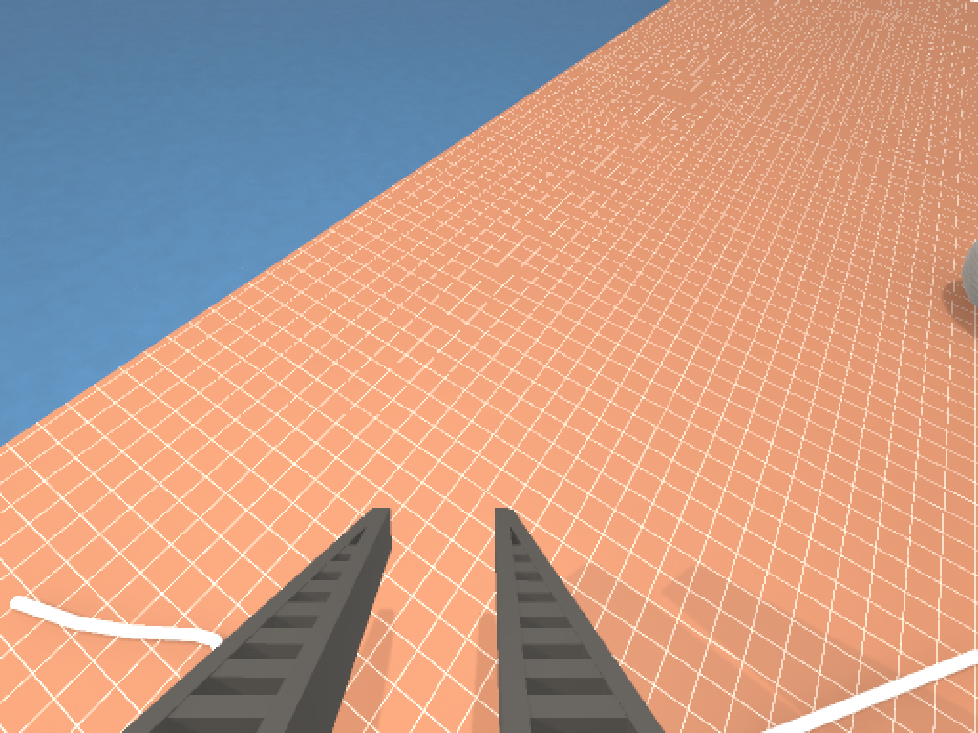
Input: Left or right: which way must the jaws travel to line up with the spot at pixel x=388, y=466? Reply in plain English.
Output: It's left for the spot at pixel x=388, y=466.
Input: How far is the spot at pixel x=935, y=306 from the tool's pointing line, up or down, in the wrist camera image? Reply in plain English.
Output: 4 centimetres up in the wrist view.
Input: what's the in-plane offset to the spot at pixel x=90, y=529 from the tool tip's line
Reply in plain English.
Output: Jog 11 centimetres to the left and 2 centimetres down.
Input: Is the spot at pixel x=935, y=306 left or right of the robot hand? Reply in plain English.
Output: That's right.
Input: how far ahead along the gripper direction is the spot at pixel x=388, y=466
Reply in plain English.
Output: Approx. 5 centimetres.
